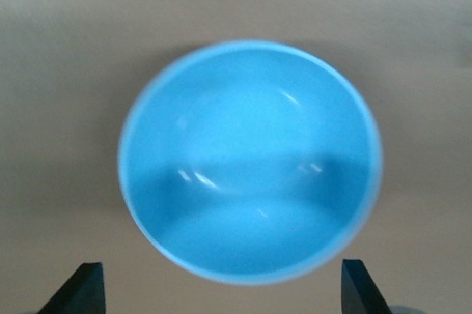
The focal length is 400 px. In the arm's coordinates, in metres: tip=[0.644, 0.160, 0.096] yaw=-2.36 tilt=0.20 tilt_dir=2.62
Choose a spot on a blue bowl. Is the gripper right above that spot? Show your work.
Blue bowl: at (250, 162)
Where the gripper would land: (225, 169)
Offset right in the picture ≈ 0.016 m
Offset up in the picture ≈ 0.004 m
Picture right, in the arm's axes = (cos(yaw), sin(yaw)) = (cos(-2.36), sin(-2.36)) = (-0.710, -0.704)
Picture up, in the arm's axes = (-sin(yaw), cos(yaw)) = (0.704, -0.710)
Move = offset right * picture right + offset up * picture up = 0.016 * (-0.710, -0.704) + 0.004 * (0.704, -0.710) = (-0.009, -0.014) m
Target = tip + move = (0.644, 0.160) + (-0.009, -0.014) = (0.635, 0.146) m
Length of the move = sqrt((-0.009)^2 + (-0.014)^2) = 0.017 m
Lined up (within 0.02 m)? 0.017 < 0.02, so yes
